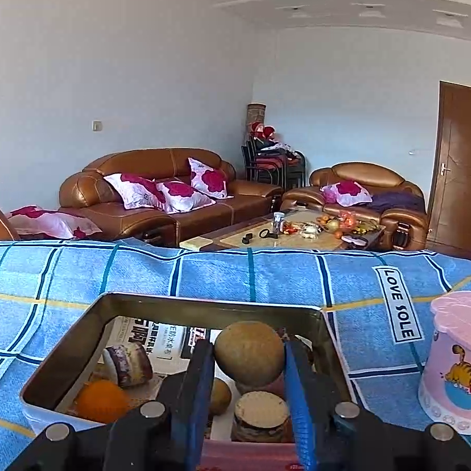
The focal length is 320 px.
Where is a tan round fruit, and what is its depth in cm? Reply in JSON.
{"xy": [249, 352], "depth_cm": 11.1}
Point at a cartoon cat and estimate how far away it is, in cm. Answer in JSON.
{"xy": [465, 375], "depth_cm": 17.2}
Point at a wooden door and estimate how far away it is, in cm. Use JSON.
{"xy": [467, 169], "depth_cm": 320.4}
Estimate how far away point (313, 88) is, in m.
3.820
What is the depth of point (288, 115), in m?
4.085
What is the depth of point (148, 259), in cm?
34.5
